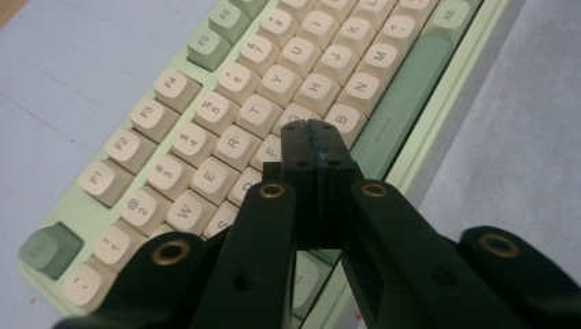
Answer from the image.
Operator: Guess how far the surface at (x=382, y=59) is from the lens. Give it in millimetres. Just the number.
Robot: 140
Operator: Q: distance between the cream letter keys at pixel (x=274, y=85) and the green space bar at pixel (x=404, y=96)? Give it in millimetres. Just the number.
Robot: 61
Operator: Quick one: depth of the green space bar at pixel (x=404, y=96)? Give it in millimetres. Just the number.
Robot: 134
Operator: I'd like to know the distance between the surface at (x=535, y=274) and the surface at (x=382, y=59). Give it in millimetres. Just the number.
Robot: 111
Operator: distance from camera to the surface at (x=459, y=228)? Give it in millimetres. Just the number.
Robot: 136
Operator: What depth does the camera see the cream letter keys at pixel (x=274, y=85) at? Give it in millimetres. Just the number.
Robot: 144
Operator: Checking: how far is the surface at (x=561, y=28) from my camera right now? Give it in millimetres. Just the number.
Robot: 160
